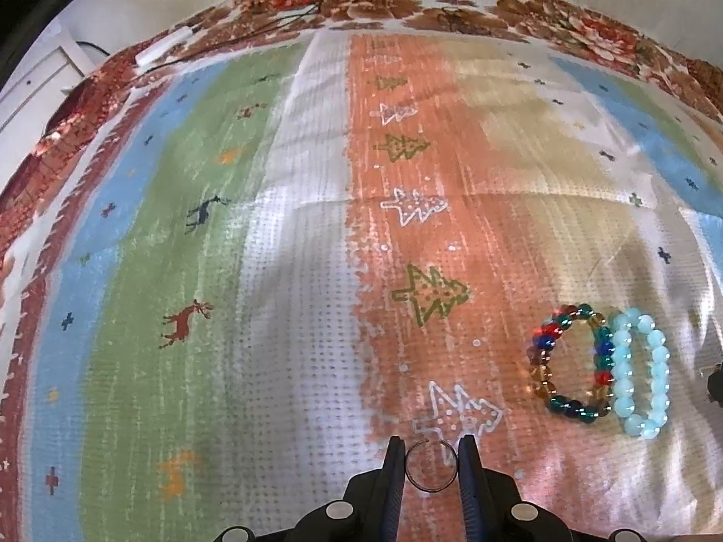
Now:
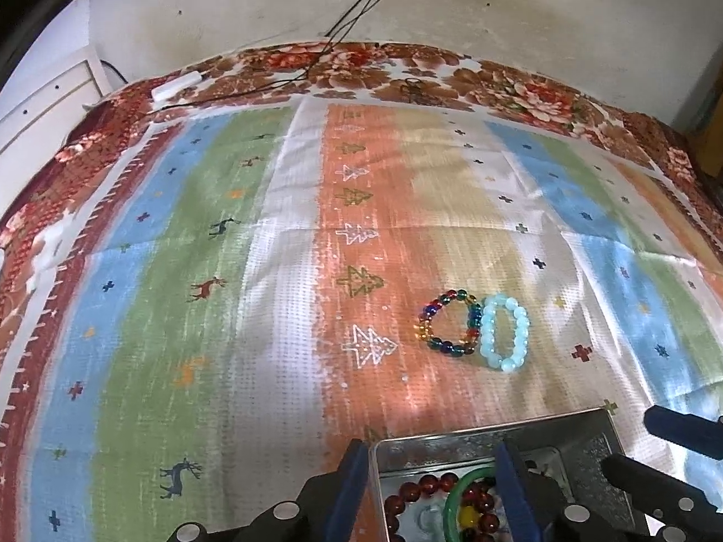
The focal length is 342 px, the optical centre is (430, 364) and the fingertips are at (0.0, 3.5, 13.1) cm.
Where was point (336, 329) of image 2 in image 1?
[401, 391]
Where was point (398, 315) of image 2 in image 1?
[498, 355]
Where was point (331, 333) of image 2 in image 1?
[394, 399]
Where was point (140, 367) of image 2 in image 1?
[114, 459]
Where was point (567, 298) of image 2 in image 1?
[700, 310]
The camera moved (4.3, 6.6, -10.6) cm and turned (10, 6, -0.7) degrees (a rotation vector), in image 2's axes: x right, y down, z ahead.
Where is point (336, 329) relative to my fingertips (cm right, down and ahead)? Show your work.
Same point in image 1: (401, 391)
Lens distortion: small
Corrected for the turn = (401, 391) rotated by (-10, -6, 0.7) degrees = (362, 453)
Parallax in y = 453 - 329 = 124 px
Pixels from centre = 453 - 364 = 89 px
Depth = (focal length · move down - pixels from centre · move ahead) / parallax = (342 · 6.6 - 89 · (-10.6)) / 124 = (2257.2 - (-943.4)) / 124 = 3200.6 / 124 = 25.8 cm
Right of the camera ≈ -7.4 cm
Down from the camera ≈ -2.8 cm
From the fingertips = (right, down, depth) - fingertips = (-7.4, -2.8, 25.8) - (0.0, 3.5, 13.1) = (-7.4, -6.3, 12.7) cm
Would closing now pinch that exact spot? no
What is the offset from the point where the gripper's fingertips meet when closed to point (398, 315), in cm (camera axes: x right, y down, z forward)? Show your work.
Same point in image 1: (498, 355)
Lens distortion: small
Corrected for the turn = (498, 355) rotated by (-10, -6, 0.7) degrees = (462, 415)
Parallax in y = 415 - 315 = 100 px
Pixels from centre = 415 - 364 = 51 px
Depth = (focal length · move down - pixels from centre · move ahead) / parallax = (342 · 6.6 - 51 · (-10.6)) / 100 = (2257.2 - (-540.6)) / 100 = 2797.8 / 100 = 28.0 cm
Right of the camera = (x - centre x) · depth / focal length = (398 - 430) · 28.0 / 342 = -2.6 cm
Down from the camera = (y - centre y) · depth / focal length = (315 - 364) · 28.0 / 342 = -4.0 cm
From the fingertips = (right, down, depth) - fingertips = (-2.6, -4.0, 28.0) - (0.0, 3.5, 13.1) = (-2.6, -7.5, 14.9) cm
Would closing now pinch that exact spot? no
